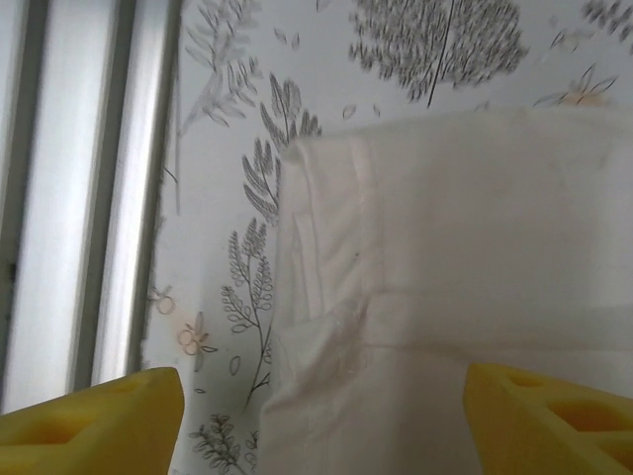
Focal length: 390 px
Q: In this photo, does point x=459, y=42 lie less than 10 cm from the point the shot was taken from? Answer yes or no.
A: no
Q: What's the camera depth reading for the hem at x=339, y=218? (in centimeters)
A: 13.1 cm
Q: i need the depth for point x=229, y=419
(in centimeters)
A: 12.8 cm
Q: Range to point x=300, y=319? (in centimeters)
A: 13.0 cm
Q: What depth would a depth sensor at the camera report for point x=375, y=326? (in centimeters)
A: 12.9 cm
